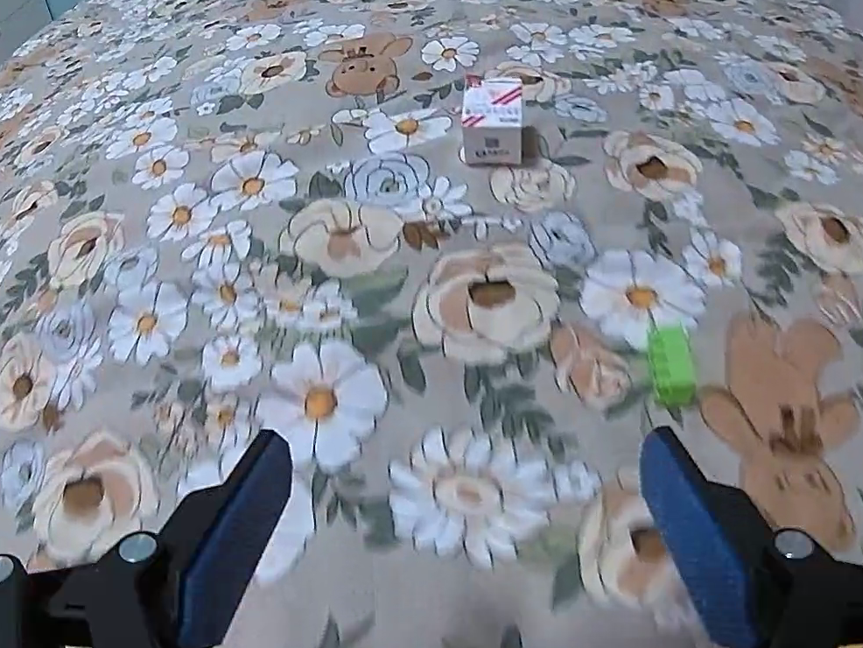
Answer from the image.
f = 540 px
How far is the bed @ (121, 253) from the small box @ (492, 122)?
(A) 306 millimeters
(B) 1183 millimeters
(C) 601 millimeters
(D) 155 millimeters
A
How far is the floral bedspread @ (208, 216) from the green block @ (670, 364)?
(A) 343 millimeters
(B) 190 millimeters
A
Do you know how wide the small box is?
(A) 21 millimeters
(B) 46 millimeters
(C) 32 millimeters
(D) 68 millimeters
B
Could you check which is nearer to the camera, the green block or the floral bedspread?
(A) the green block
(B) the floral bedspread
A
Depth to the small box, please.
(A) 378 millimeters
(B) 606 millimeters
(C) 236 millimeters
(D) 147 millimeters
A
